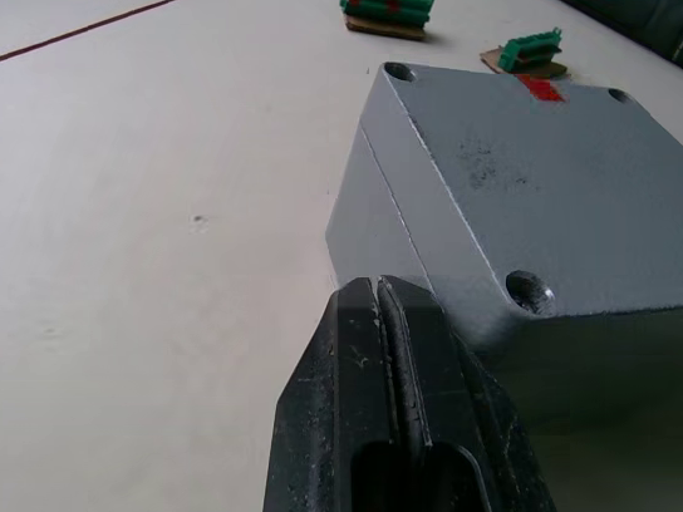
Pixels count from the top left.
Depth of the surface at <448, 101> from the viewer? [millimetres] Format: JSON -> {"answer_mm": 109}
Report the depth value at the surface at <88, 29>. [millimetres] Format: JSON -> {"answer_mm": 197}
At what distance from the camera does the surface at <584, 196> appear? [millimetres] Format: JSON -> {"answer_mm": 97}
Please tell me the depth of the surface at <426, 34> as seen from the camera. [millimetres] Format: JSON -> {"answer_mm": 269}
